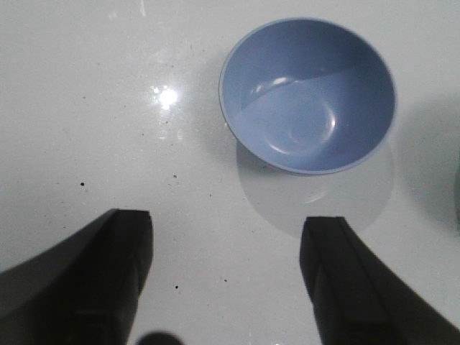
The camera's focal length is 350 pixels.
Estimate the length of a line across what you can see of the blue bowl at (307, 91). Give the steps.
Actual size: about 13.2 cm
Opposite edges: (232, 51), (382, 141)
Apparent size = sqrt((382 - 232)^2 + (141 - 51)^2) = 175 px
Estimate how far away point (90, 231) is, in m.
0.10
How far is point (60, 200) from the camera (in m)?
0.30
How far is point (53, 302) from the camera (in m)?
0.07
